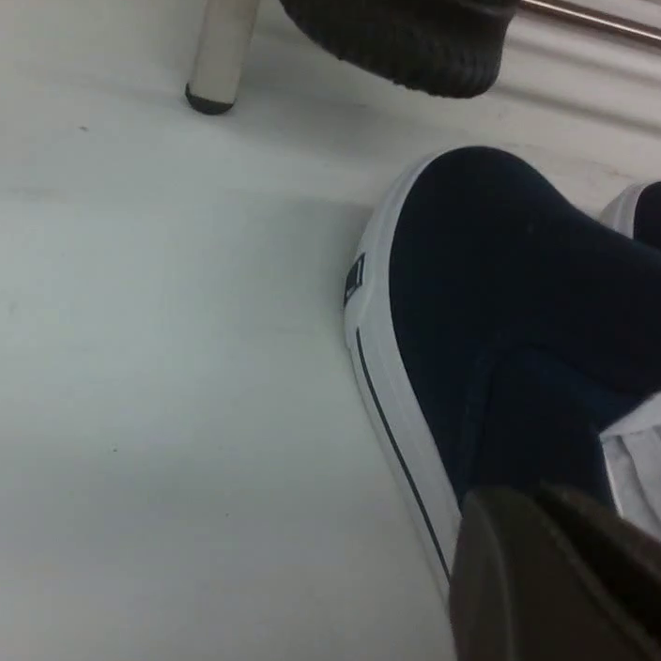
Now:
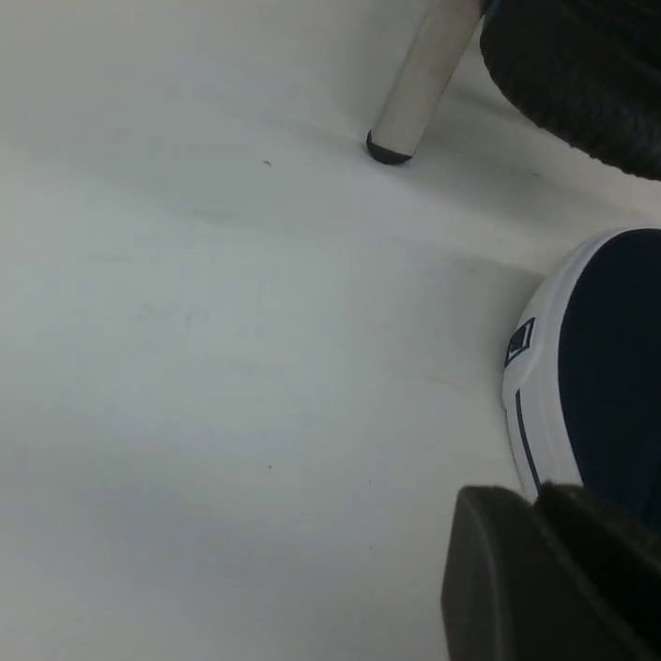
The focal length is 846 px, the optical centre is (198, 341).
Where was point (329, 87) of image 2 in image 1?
[142, 41]
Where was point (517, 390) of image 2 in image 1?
[357, 328]
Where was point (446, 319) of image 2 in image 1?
[283, 266]
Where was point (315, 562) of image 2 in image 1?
[170, 540]
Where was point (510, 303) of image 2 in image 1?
[345, 241]
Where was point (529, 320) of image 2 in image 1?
[360, 256]
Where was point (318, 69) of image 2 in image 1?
[130, 23]
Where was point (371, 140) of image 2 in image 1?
[190, 91]
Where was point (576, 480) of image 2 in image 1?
[416, 410]
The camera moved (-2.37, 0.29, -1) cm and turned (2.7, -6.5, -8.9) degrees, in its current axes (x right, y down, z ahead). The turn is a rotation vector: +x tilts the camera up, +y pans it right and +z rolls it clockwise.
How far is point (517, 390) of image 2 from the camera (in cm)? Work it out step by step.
Match in image 1: (357, 328)
Lens distortion: small
With the camera's turn undone = (357, 328) rotated by (-2.7, 6.5, 8.9) degrees = (456, 401)
Disparity in x = 456 - 517 = -61 px
Pixels from centre = 456 - 198 = 258 px
Depth = (focal length · move right - pixels from centre · move ahead) / disparity = (846 · (-2.37) - 258 · (-1)) / (-61) = (-2005.02 - (-258)) / (-61) = -1747.02 / (-61) = 28.6 cm
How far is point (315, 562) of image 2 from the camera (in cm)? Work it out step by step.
Match in image 1: (170, 540)
Lens distortion: small
With the camera's turn undone = (170, 540) rotated by (-2.7, 6.5, 8.9) degrees = (232, 583)
Disparity in x = 232 - 315 = -83 px
Pixels from centre = 232 - 198 = 34 px
Depth = (focal length · move right - pixels from centre · move ahead) / disparity = (846 · (-2.37) - 34 · (-1)) / (-83) = (-2005.02 - (-34)) / (-83) = -1971.02 / (-83) = 23.7 cm
